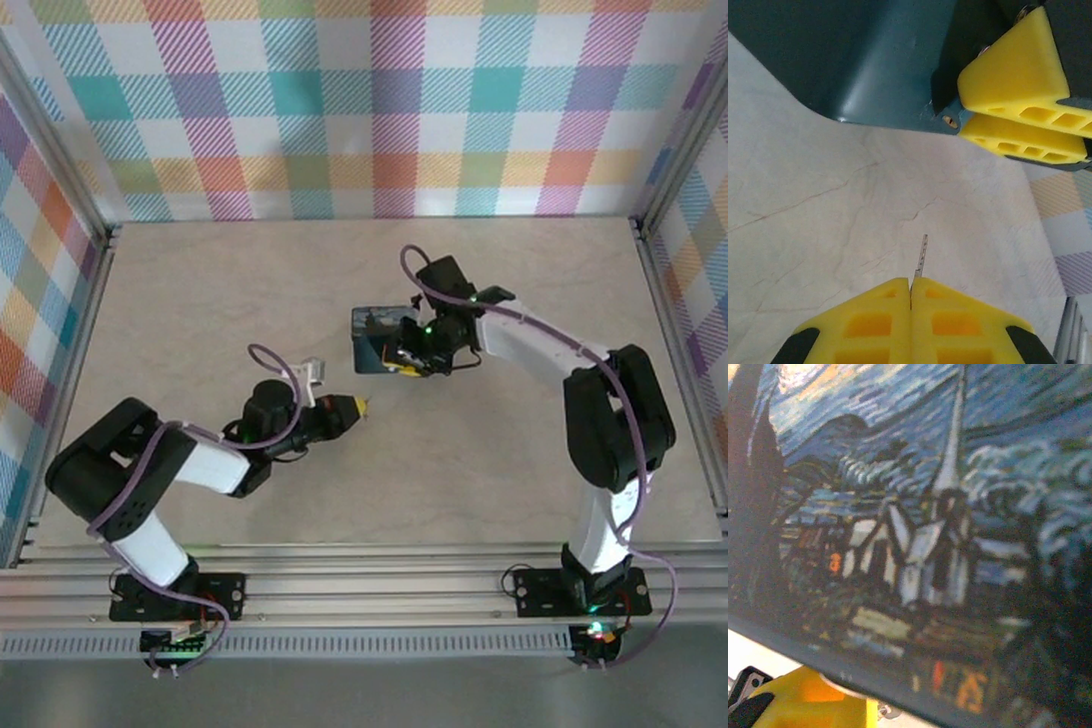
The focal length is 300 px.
- How much distance lies between the point at (974, 75) and the point at (1053, 224), point to point (centimetres)?
- 63.8 cm
- Can you tell how far the point at (782, 256) is from the camera (centimetres)?
- 13.6 cm
- Estimate depth: the point at (967, 288). (in centimetres)
- 26.8 cm
- Tell me: the point at (1053, 224) or the point at (1052, 31), which is nearer the camera?
- The point at (1052, 31)
- camera to the point at (760, 158) distance pls
(in centimetres)
- 14.3 cm
- Between the point at (782, 256) and the point at (1052, 31), how far is it (centimetres)?
- 14.1 cm
- What depth does the camera see the point at (844, 264) at (centimetres)?
- 16.4 cm
- How far would I have to move to get from the point at (844, 264) to the point at (760, 158) in a straight line (centimetres)?
- 7.1 cm
